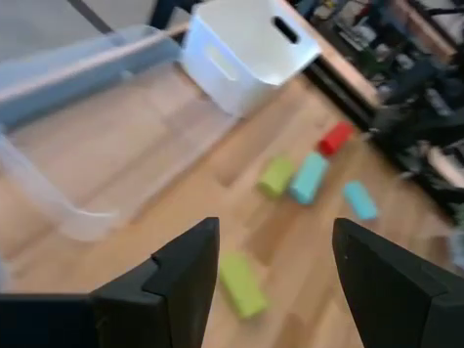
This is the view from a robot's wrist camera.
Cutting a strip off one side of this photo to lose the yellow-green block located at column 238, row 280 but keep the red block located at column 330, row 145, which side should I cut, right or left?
left

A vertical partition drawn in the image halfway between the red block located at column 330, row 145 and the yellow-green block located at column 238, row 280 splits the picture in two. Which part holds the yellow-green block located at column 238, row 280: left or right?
left

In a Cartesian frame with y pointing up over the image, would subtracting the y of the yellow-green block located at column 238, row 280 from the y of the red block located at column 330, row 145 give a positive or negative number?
positive

